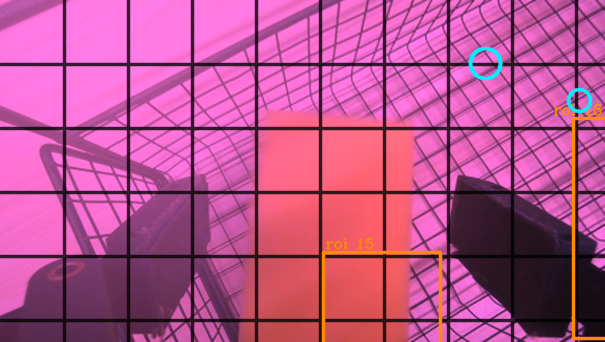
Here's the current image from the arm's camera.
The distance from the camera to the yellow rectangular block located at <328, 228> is 135mm.
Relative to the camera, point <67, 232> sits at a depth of 174mm.
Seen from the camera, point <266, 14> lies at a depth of 192mm.
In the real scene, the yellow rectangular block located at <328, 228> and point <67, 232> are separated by 150mm, point to point.
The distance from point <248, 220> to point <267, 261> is 44mm.
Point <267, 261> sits 134mm from the camera.
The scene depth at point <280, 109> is 179mm.
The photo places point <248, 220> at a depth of 173mm.
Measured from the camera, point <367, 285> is 130mm away.
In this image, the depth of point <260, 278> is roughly 132mm.
